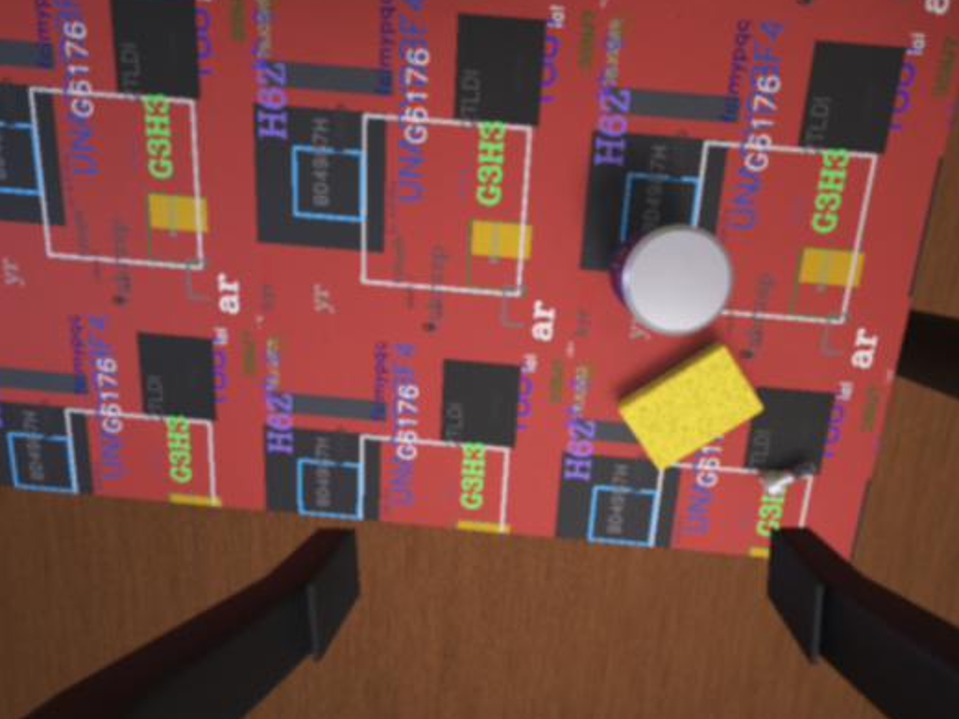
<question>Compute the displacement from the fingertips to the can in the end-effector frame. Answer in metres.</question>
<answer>Right: 0.076 m, then up: 0.063 m, then forward: 0.225 m.</answer>
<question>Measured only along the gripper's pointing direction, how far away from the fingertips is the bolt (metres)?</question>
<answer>0.325 m.</answer>
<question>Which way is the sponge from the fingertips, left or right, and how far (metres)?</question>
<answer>Right: 0.114 m.</answer>
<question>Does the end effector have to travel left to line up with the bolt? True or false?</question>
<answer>False.</answer>
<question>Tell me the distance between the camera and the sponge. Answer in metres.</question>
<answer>0.437 m.</answer>
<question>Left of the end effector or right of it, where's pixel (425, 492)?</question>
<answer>Left.</answer>
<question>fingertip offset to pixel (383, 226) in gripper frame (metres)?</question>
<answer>Left: 0.155 m, then up: 0.105 m, then forward: 0.335 m.</answer>
